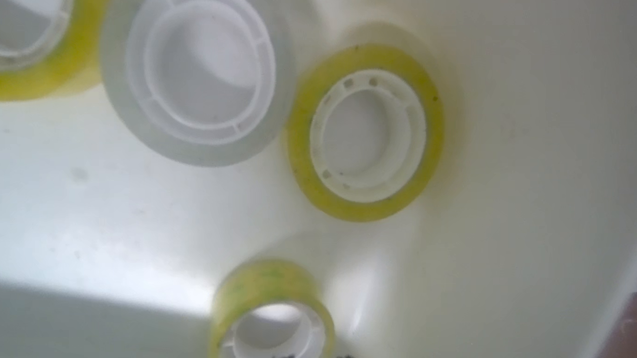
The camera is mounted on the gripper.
The estimated width of the yellow tape roll seen at (360,67) is 4.8 centimeters.
The white shallow plastic tub seen at (60,247) appears at a camera distance of 10.0 centimeters.
Measured in 3D, the distance from the white shallow plastic tub seen at (60,247) to the yellow tape roll seen at (360,67) is 10.6 centimeters.
